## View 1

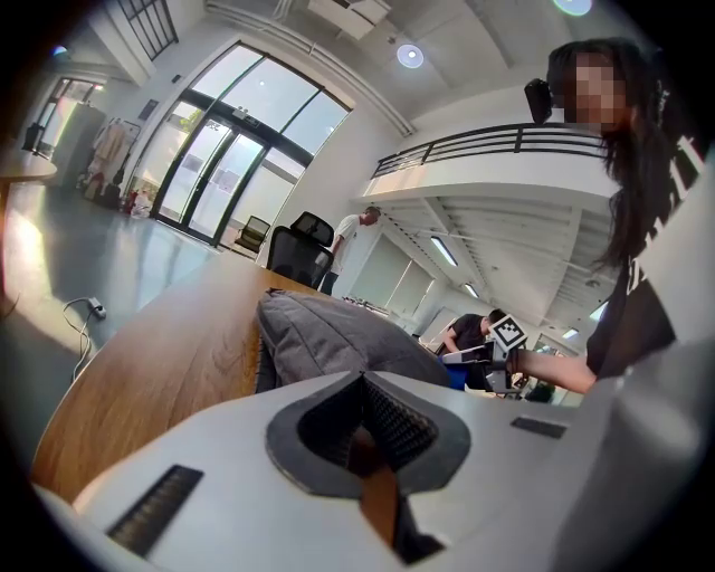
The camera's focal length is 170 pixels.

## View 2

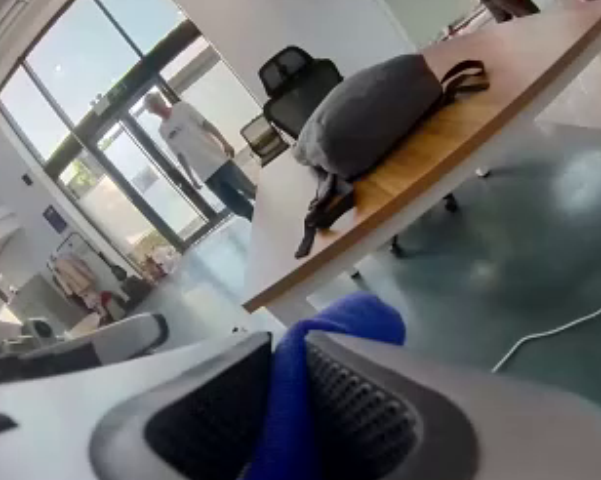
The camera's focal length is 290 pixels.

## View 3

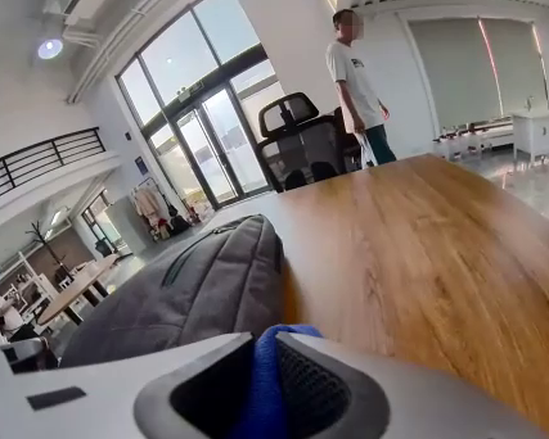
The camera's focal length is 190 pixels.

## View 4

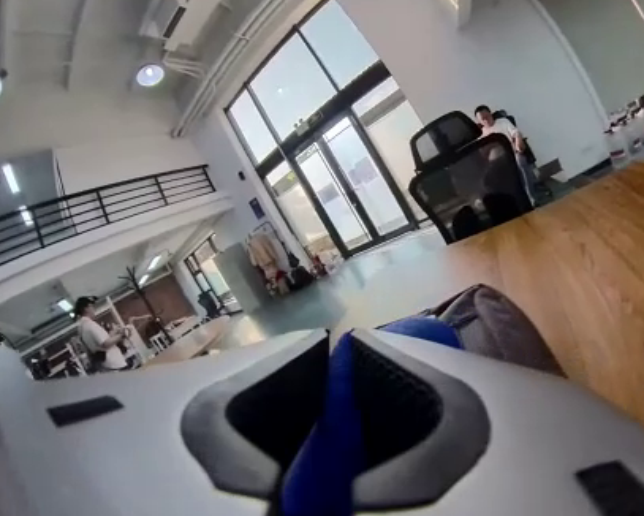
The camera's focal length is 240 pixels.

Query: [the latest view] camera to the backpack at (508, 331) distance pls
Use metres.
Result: The depth is 0.21 metres.
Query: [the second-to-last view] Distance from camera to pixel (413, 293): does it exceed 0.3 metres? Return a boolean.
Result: False
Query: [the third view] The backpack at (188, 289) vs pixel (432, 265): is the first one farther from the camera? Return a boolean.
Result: False
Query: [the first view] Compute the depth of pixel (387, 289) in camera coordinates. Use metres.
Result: Roughly 5.05 metres from the viewpoint.
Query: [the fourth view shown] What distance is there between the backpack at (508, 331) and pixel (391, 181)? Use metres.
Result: roughly 4.02 metres
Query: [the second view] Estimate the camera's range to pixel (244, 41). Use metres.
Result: Estimated at 3.45 metres.
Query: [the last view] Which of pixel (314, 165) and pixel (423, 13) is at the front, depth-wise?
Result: Pixel (423, 13), I think.
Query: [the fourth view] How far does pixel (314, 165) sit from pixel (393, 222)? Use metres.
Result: I'd say 1.92 metres.
